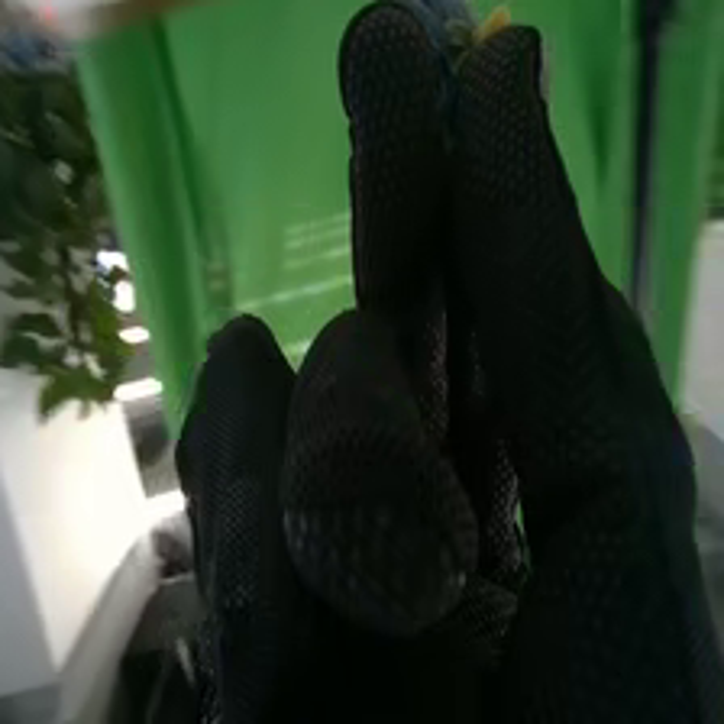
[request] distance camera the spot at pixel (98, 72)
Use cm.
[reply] Close to 106.6 cm.
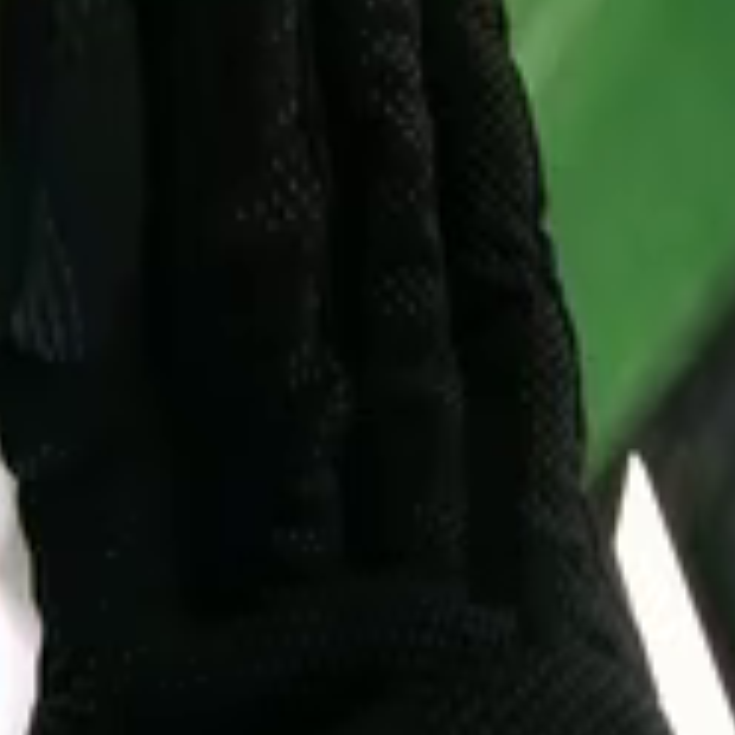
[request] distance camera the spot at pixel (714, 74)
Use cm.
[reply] Close to 123.7 cm.
